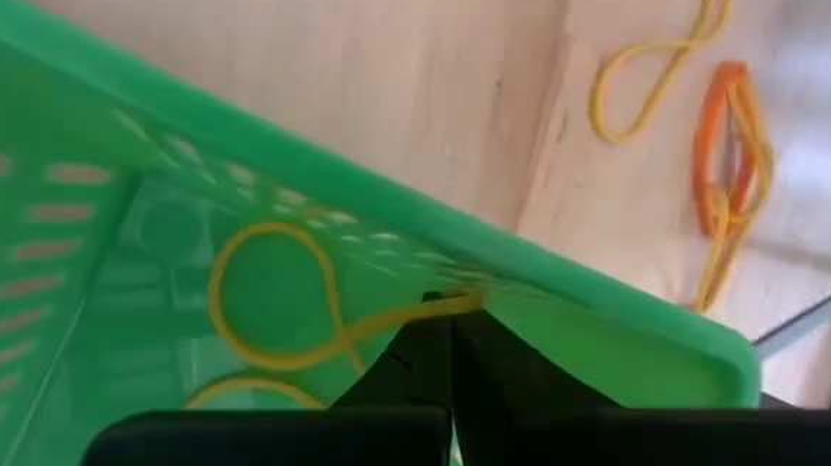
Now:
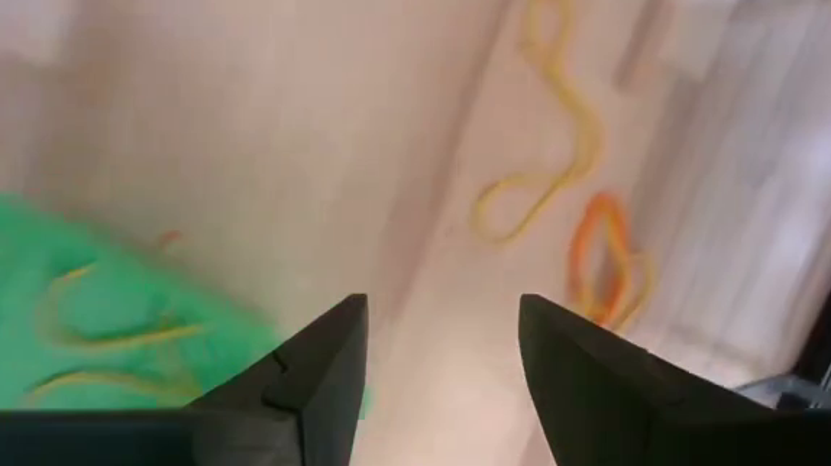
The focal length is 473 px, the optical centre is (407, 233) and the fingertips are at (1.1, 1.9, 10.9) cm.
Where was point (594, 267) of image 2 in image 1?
[720, 159]
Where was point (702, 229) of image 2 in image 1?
[822, 103]
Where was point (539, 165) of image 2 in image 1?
[662, 26]
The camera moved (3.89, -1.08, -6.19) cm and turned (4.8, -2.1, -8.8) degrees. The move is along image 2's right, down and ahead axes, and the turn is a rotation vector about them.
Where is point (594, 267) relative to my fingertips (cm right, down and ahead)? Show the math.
Match in image 1: (720, 159)
Lens distortion: small
Corrected for the turn = (720, 159) rotated by (-4.8, 2.1, 8.8) degrees = (749, 249)
Shift in x = 749 − 594 = 155 px
Pixels from centre = 749 − 407 = 342 px
Depth = (focal length × move right − pixels from centre × move ahead) / shift = (473 × 3.89 − 342 × (-6.19)) / 155 = (1839.97 − (-2116.98)) / 155 = 3956.95 / 155 = 25.5 cm
Right of the camera = (x − centre x) × depth / focal length = (594 − 407) × 25.5 / 473 = 10.1 cm
Down from the camera = (y − centre y) × depth / focal length = (267 − 233) × 25.5 / 473 = 1.8 cm
From the fingertips = (right, down, depth) − fingertips = (10.1, 1.8, 25.5) − (1.1, 1.9, 10.9) = (9.0, -0.1, 14.6) cm
Between the fingers? no
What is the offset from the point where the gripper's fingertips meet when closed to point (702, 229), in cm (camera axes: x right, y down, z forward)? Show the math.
Match in image 1: (822, 103)
Lens distortion: small
Corrected for the turn = (822, 103) rotated by (-4.8, 2.1, 8.8) degrees = (860, 208)
Shift in x = 860 − 702 = 158 px
Pixels from centre = 860 − 407 = 453 px
Depth = (focal length × move right − pixels from centre × move ahead) / shift = (473 × 3.89 − 453 × (-6.19)) / 158 = (1839.97 − (-2804.07)) / 158 = 4644.04 / 158 = 29.4 cm
Right of the camera ≈ 18.6 cm
Down from the camera ≈ -0.3 cm
From the fingertips = (right, down, depth) − fingertips = (18.6, -0.3, 29.4) − (1.1, 1.9, 10.9) = (17.5, -2.2, 18.5) cm
Between the fingers? no
